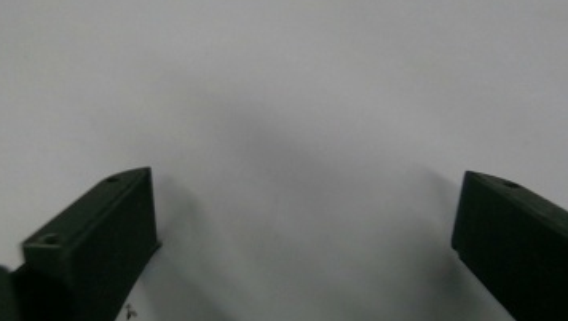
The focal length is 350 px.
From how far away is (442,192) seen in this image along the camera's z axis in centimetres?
11.1

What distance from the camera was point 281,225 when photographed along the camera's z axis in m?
0.10

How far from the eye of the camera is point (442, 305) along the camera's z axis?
9.6 cm

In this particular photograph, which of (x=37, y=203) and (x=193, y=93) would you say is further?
(x=193, y=93)

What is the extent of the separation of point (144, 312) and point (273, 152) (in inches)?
2.30

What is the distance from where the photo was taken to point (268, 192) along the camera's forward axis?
10.6 centimetres

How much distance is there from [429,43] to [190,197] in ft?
0.35

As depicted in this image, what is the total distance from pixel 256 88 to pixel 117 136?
0.05 m

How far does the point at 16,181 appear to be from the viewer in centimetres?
10.1

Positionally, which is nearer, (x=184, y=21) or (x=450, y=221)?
(x=450, y=221)

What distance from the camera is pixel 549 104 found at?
0.425 ft

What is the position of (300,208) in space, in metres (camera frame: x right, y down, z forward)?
(0.005, 0.014, 0.105)

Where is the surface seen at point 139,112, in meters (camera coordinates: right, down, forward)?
(-0.049, -0.016, 0.114)

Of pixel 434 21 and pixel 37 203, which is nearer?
pixel 37 203

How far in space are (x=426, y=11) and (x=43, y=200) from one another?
6.17 inches

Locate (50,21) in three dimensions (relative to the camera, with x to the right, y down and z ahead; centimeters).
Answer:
(-9.0, -5.4, 12.9)

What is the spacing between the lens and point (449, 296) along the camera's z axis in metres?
0.10

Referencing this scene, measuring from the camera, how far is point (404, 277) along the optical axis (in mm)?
99

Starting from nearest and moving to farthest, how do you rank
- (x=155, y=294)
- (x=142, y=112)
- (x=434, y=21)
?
1. (x=155, y=294)
2. (x=142, y=112)
3. (x=434, y=21)

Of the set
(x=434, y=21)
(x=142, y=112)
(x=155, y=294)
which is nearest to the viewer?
(x=155, y=294)

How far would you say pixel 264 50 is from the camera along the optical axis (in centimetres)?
13.0

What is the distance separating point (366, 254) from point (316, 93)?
2.23 inches

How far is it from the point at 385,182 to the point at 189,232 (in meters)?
0.06
